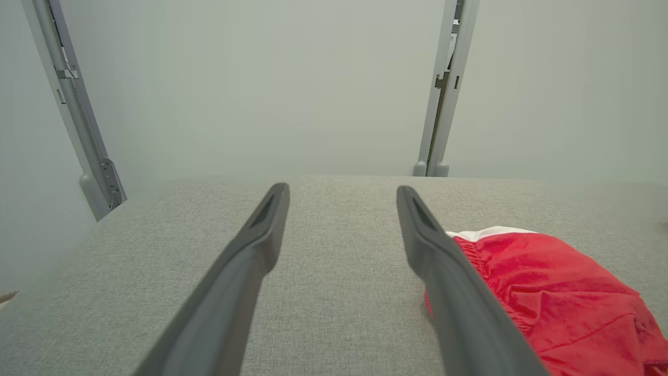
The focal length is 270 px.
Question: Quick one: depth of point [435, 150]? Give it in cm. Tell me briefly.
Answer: Measured from the camera, point [435, 150] is 84.0 centimeters away.

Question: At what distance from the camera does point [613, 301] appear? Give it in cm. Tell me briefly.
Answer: Point [613, 301] has a depth from the camera of 18.3 centimeters.

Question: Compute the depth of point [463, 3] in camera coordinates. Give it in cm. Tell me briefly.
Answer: Point [463, 3] lies at roughly 65.5 centimeters from the camera.

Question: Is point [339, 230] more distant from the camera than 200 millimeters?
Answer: yes

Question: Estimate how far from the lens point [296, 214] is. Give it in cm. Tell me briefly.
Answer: The estimated depth of point [296, 214] from the camera is 35.9 centimeters.

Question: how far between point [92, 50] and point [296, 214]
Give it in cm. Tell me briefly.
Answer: Point [296, 214] lies at a distance from point [92, 50] of about 77.6 centimeters.

